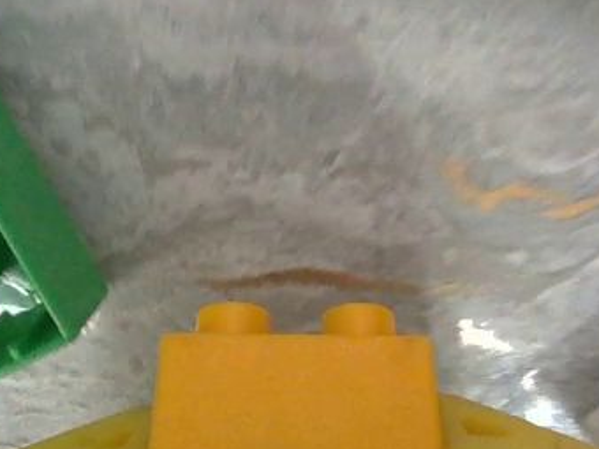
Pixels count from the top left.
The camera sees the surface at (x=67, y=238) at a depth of 98 millimetres.
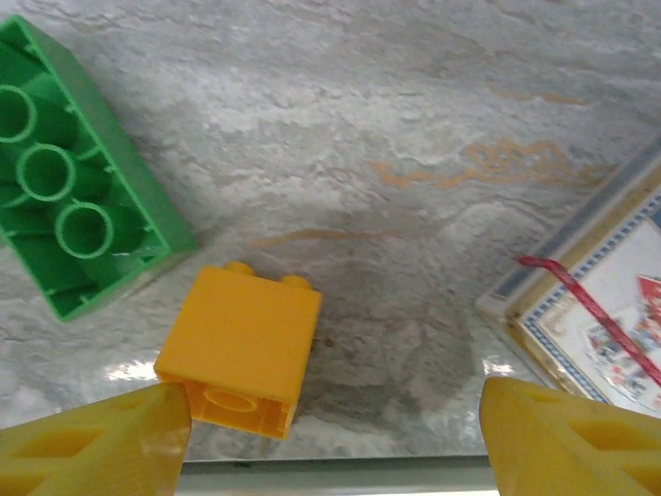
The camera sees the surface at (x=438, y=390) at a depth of 116 millimetres.
